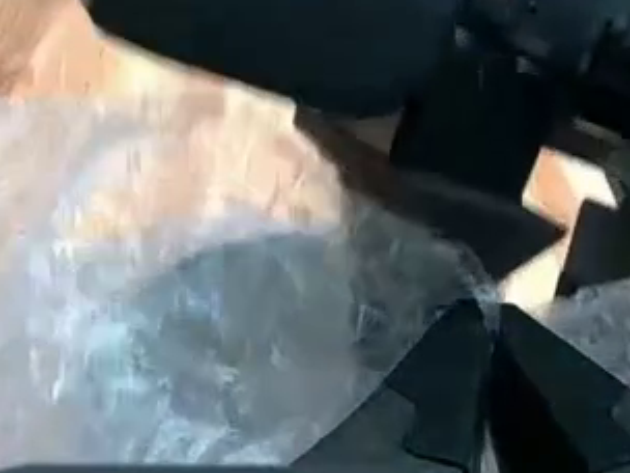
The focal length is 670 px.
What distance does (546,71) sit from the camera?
10.6 cm

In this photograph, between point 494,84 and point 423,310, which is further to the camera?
point 423,310

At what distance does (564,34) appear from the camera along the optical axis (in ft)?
0.367

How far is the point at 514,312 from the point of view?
0.319 ft

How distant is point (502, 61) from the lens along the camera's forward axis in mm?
101

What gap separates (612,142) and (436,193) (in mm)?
42

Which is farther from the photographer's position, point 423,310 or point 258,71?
point 423,310

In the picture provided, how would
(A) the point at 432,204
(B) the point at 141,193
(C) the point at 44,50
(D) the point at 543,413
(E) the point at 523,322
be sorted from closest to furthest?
1. (D) the point at 543,413
2. (E) the point at 523,322
3. (A) the point at 432,204
4. (B) the point at 141,193
5. (C) the point at 44,50

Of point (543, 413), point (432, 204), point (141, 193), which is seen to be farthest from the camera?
point (141, 193)

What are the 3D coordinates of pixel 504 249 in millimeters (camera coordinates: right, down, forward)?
(36, 3, 122)

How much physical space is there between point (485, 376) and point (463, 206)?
0.133ft

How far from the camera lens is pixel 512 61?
102 millimetres

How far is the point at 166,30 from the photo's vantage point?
0.082 m

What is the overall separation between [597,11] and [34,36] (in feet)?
1.131

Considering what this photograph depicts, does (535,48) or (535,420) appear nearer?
(535,420)

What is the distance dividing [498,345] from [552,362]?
1.1 centimetres

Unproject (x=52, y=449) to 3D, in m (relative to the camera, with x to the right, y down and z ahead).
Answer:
(-0.078, 0.064, 0.220)

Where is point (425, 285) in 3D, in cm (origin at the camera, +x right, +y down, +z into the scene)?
(2.1, 0.9, 12.3)

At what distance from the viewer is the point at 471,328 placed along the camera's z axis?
0.092 metres

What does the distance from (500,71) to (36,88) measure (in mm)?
302

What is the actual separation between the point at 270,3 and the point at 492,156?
4.5 centimetres

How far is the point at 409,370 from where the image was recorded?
3.13 inches

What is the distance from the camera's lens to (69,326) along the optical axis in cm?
25.0
